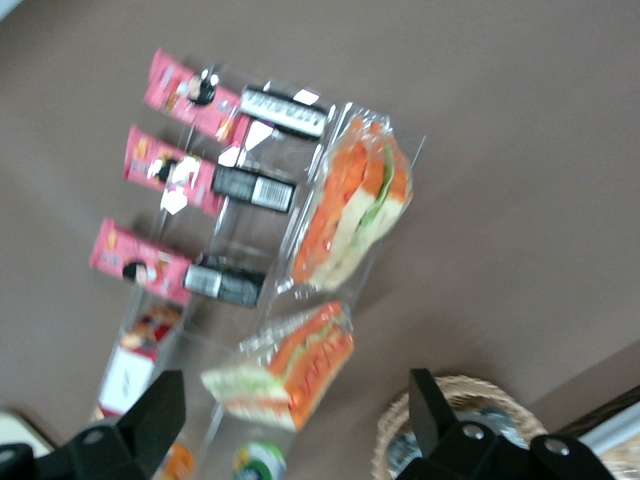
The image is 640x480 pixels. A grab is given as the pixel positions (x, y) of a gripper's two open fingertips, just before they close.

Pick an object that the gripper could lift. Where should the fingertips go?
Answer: [[278, 144], [296, 88]]

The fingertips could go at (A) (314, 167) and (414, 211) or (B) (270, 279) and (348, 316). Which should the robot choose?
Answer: A

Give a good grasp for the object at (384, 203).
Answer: [[299, 192], [395, 242]]

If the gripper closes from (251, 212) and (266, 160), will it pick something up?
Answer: Yes

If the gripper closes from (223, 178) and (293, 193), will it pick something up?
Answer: No

